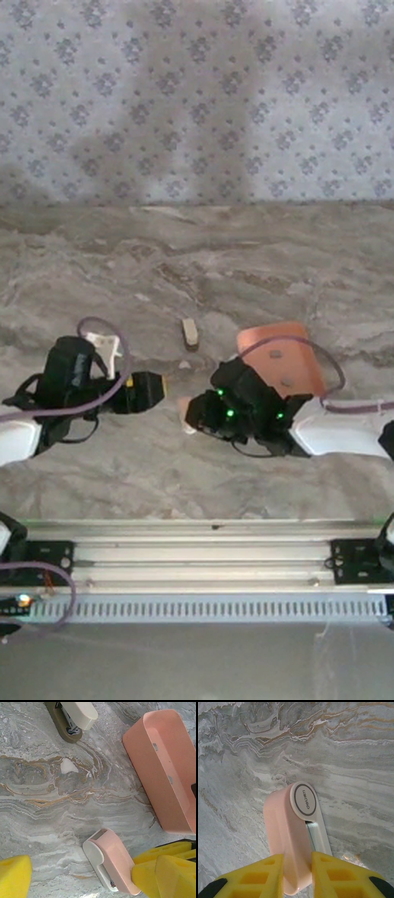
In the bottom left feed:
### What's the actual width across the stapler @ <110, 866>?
~3.8 centimetres

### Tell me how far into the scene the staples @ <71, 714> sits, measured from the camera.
~17.2 centimetres

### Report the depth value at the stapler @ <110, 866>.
~15.8 centimetres

